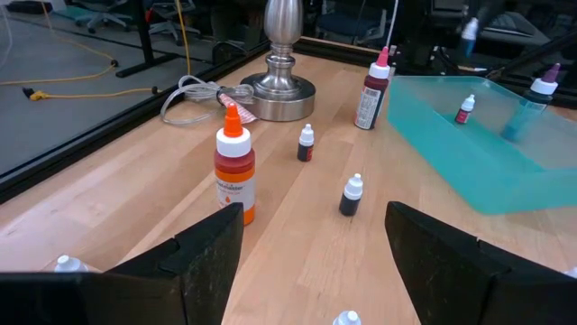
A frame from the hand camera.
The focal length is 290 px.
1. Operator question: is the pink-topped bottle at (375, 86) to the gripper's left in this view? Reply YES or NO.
NO
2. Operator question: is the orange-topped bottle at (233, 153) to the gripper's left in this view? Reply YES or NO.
YES
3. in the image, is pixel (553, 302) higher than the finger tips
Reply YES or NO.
NO.
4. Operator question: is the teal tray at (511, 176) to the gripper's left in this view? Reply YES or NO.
NO
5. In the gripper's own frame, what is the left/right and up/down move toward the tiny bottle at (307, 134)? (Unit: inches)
You'd move 0.4 inches right and 1.2 inches down.
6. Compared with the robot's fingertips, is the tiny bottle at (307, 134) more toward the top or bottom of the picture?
The tiny bottle at (307, 134) is nearer the top of the picture than the robot's fingertips.
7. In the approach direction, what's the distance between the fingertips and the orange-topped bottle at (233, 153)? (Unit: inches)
Close to 4.9 inches.
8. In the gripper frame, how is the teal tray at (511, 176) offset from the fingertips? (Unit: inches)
Go 8.2 inches right, 2.0 inches down and 6.7 inches forward.
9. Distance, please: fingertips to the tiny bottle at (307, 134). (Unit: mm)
approx 255 millimeters
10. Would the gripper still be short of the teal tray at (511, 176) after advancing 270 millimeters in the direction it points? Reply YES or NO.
NO
